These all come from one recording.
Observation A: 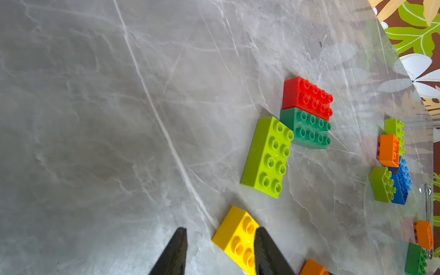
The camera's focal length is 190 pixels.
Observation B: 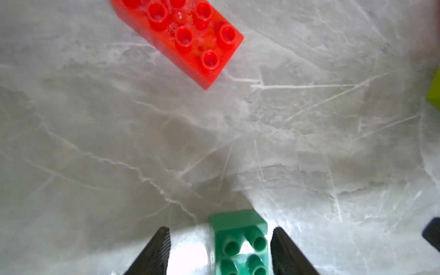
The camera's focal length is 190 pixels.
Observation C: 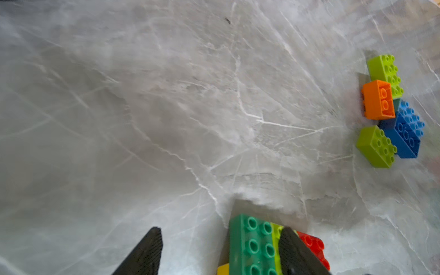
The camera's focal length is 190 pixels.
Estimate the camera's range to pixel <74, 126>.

14 centimetres

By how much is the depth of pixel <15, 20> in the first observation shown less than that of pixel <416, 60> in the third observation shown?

27 centimetres

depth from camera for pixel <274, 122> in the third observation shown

21 centimetres

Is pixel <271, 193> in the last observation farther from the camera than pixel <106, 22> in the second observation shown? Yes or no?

yes

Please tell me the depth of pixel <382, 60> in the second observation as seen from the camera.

15 centimetres

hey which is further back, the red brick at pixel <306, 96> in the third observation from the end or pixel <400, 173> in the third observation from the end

pixel <400, 173> in the third observation from the end

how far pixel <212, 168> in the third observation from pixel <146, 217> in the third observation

7 centimetres

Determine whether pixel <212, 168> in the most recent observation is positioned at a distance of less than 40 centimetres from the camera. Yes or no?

yes

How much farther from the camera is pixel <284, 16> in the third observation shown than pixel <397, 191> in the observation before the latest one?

8 centimetres

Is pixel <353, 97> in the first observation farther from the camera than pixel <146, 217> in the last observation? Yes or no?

yes

